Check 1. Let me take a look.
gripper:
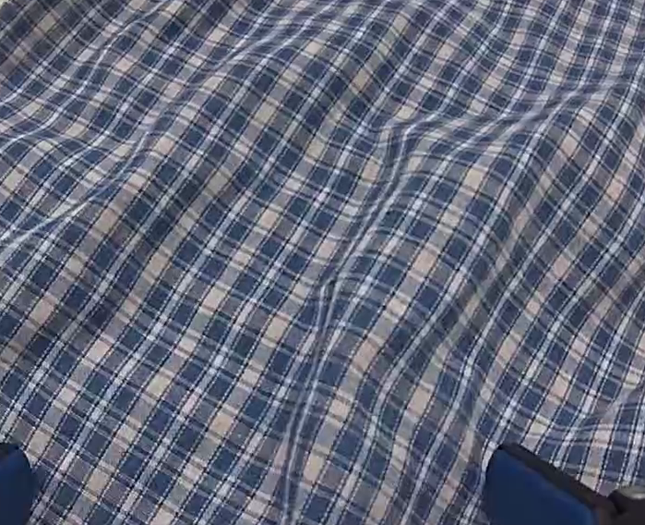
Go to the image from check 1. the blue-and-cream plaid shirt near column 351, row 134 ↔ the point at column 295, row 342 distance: 6.4 cm
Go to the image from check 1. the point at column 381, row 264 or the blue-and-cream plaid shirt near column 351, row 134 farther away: the blue-and-cream plaid shirt near column 351, row 134
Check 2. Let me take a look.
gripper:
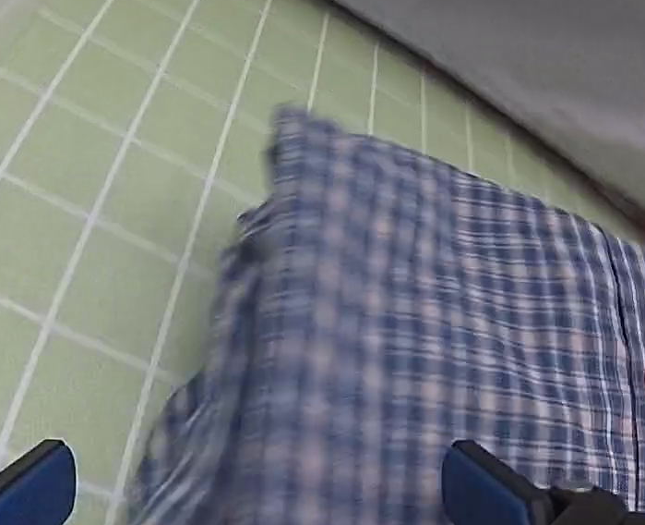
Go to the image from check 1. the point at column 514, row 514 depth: 12.4 cm
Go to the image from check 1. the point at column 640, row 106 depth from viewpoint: 19.0 cm
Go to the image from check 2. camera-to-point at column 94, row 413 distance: 20.1 cm
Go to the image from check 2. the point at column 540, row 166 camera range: 47.1 cm
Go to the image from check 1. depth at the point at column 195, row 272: 16.5 cm
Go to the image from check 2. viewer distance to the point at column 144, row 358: 22.2 cm
